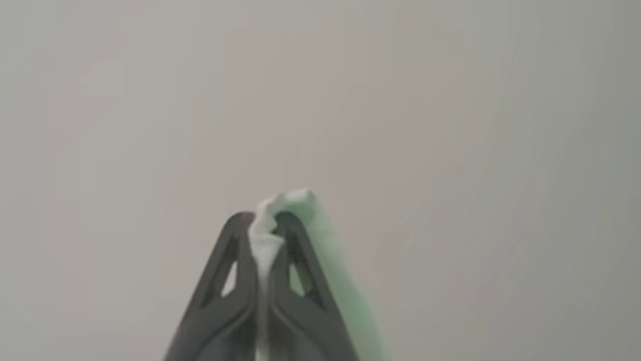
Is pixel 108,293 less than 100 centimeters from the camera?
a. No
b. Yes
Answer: b. Yes
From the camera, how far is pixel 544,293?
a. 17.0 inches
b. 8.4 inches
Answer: a. 17.0 inches
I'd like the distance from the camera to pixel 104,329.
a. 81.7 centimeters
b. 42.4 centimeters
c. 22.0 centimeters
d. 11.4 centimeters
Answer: b. 42.4 centimeters
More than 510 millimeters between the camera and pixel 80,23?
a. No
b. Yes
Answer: a. No
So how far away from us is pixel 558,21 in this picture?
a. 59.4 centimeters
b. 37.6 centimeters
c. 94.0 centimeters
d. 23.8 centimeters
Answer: b. 37.6 centimeters
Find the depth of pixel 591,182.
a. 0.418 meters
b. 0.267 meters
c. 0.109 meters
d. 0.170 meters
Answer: a. 0.418 meters
